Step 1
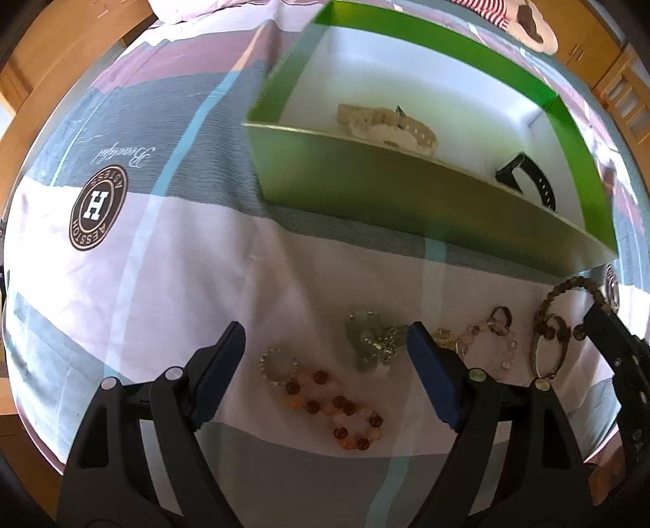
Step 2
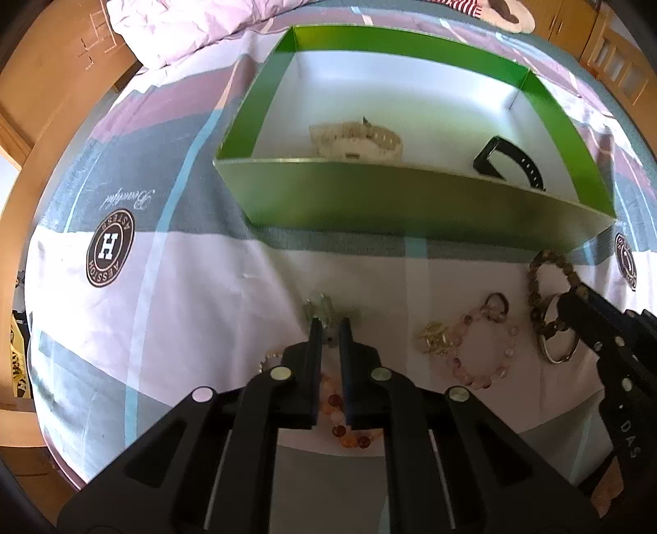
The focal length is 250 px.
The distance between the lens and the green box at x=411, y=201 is 12.6 cm.
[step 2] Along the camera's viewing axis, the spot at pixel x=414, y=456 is 4.2 cm out.
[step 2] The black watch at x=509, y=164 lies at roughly 18.7 cm from the camera.
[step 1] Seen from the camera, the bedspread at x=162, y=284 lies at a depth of 13.5 cm.
